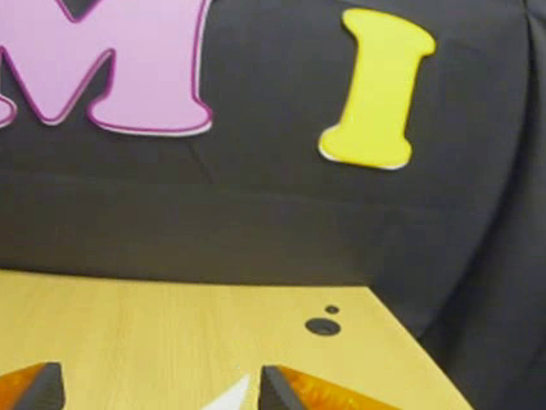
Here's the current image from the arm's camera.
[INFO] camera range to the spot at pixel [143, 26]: 16.5in
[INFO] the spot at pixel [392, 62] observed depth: 21.3in
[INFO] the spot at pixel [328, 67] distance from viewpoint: 20.4in
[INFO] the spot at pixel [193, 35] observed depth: 17.4in
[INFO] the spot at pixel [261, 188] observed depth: 22.4in
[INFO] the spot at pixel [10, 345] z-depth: 14.2in
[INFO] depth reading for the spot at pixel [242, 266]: 24.6in
